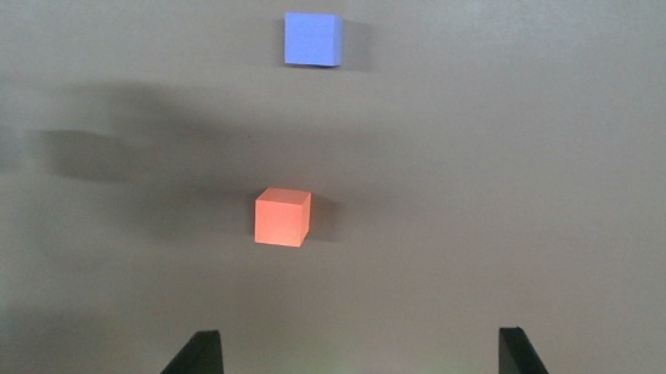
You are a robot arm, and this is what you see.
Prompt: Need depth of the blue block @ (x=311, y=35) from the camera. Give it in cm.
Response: 56.8cm

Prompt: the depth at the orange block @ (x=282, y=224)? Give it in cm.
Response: 62.8cm

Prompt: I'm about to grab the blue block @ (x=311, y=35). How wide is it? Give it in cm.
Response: 6.9cm

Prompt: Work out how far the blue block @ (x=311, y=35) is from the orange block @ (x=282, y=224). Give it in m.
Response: 0.248m

